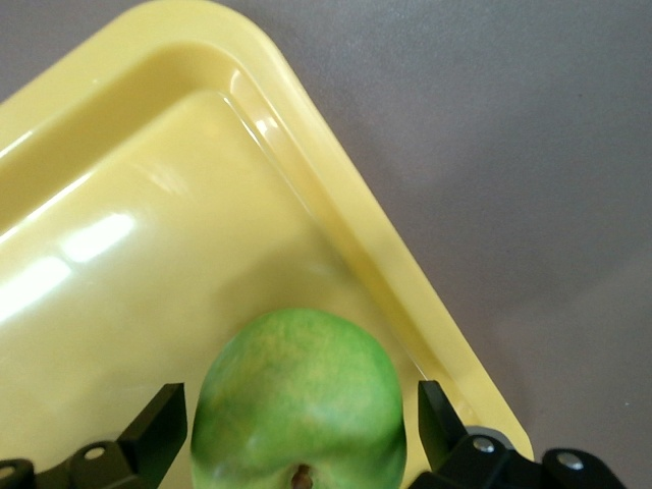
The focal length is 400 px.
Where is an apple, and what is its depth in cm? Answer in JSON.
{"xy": [297, 402], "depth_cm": 12.1}
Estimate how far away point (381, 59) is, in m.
0.162
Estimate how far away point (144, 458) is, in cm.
11.5
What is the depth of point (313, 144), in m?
0.137
